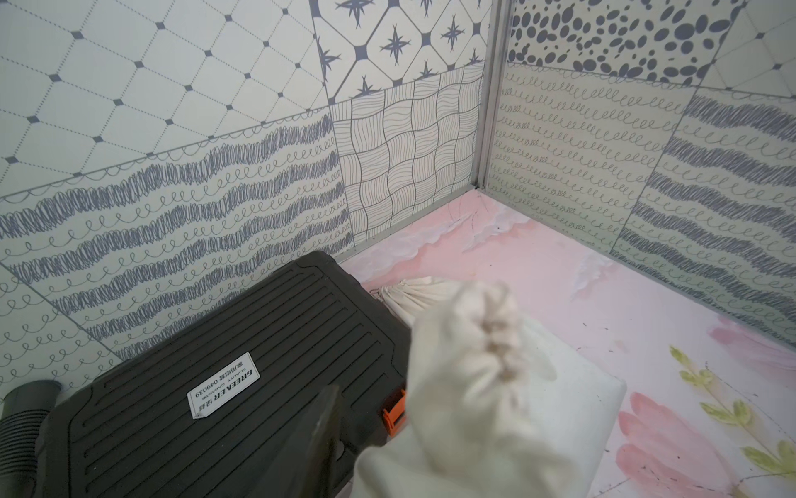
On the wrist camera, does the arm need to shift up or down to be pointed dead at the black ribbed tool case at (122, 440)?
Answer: down
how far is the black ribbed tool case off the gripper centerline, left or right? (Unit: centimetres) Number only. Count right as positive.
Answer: -27.1
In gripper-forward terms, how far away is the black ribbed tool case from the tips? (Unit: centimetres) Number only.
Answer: 10.4
